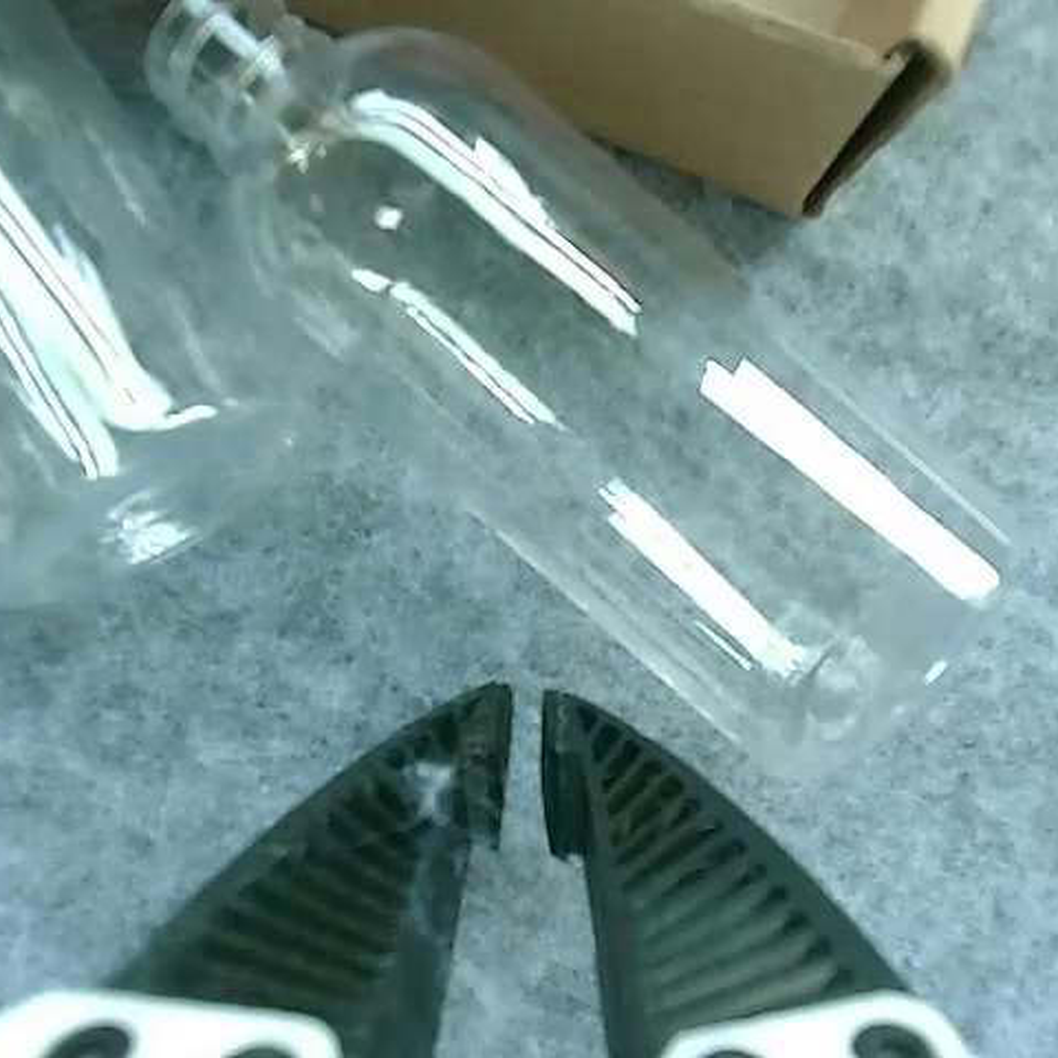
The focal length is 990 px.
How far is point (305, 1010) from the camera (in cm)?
7.9
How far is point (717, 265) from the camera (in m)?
0.14
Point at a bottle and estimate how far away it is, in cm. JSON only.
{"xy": [552, 340], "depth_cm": 13.6}
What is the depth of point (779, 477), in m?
0.14
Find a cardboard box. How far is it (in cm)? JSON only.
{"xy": [765, 98], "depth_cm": 11.7}
